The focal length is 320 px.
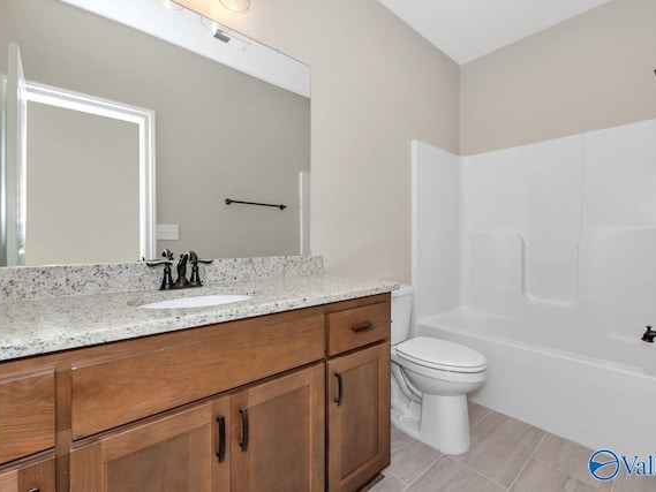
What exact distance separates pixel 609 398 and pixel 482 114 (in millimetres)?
2148

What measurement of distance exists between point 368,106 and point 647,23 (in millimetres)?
1757

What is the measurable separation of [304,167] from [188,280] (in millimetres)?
795

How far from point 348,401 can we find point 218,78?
1.46 metres

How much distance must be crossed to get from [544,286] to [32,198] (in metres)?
2.82

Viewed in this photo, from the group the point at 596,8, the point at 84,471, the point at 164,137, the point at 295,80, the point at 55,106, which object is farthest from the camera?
the point at 596,8

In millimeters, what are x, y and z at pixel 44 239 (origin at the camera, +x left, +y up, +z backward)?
(916, 23, -1057)

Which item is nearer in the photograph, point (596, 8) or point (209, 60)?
point (209, 60)

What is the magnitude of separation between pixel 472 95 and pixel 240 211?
2.32m

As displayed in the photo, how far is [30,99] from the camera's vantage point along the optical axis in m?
1.04

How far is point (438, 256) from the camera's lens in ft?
8.02

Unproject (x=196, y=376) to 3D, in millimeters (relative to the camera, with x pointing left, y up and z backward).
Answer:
(329, -327, -807)

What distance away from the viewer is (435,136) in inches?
96.6

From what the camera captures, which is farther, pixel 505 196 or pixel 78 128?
pixel 505 196

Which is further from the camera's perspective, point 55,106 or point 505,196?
point 505,196

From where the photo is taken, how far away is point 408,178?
2225 millimetres

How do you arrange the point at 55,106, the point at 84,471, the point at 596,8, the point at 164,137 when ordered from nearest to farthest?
the point at 84,471 → the point at 55,106 → the point at 164,137 → the point at 596,8

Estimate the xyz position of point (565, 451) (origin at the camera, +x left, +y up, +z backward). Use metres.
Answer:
(-1.19, -1.03, -1.55)

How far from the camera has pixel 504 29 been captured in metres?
2.24

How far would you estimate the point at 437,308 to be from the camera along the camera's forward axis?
7.93 feet

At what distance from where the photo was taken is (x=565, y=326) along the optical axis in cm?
214

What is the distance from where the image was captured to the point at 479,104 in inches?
103

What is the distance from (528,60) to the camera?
2326 mm
